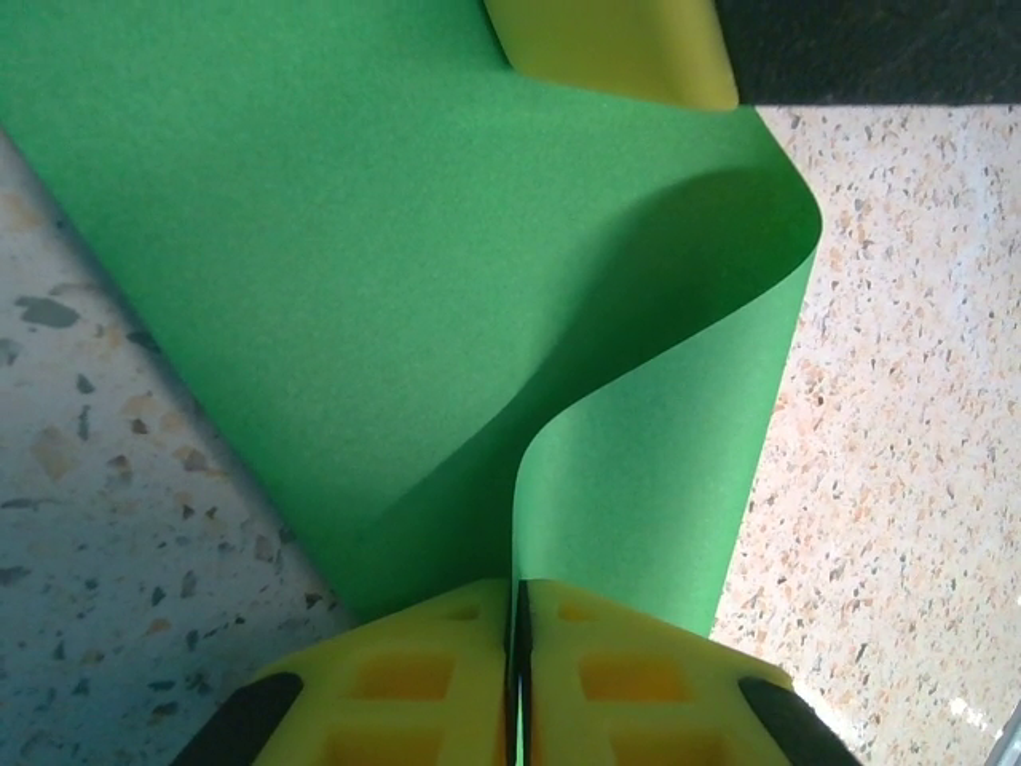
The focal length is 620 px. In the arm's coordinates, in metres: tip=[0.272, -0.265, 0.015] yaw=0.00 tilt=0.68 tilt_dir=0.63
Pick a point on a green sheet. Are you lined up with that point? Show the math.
Green sheet: pixel (480, 304)
Spot straight below the gripper: (505, 601)
Error right in the image ≈ -0.005 m
Error up in the image ≈ 0.046 m
Image right, in the arm's axes = (cos(yaw), sin(yaw)) = (cos(0.00), sin(0.00)) = (1.000, 0.000)
Image up, in the arm's axes = (-sin(yaw), cos(yaw)) = (0.000, 1.000)
Move = error right * image right + error up * image up = -0.005 * (1.000, 0.000) + 0.046 * (0.000, 1.000) = (-0.005, 0.046) m
Target = tip + move = (0.272, -0.265) + (-0.005, 0.046) = (0.267, -0.219) m
Length of the move = sqrt((-0.005)^2 + 0.046^2) = 0.046 m
Lined up (within 0.02 m)? 0.046 >= 0.02, so no
